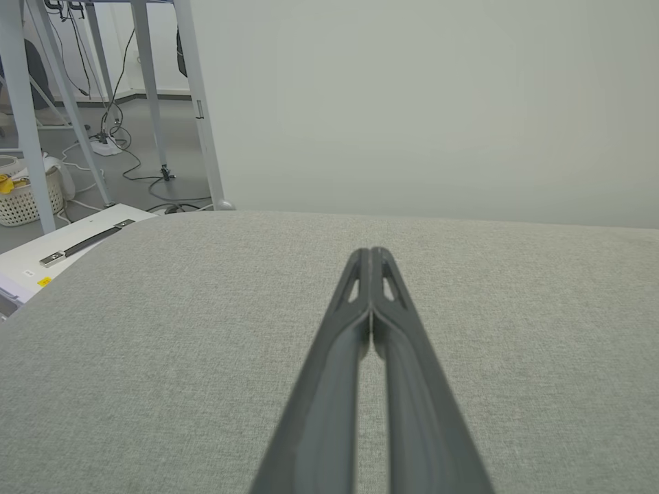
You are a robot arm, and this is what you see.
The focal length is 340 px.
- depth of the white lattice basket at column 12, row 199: 43.9 inches
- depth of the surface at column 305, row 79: 19.5 inches
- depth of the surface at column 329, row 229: 16.3 inches
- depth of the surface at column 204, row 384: 9.5 inches
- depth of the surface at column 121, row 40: 92.5 inches
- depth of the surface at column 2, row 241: 42.8 inches
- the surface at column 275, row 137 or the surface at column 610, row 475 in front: The surface at column 610, row 475
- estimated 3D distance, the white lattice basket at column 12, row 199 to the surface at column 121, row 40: 72.2 inches
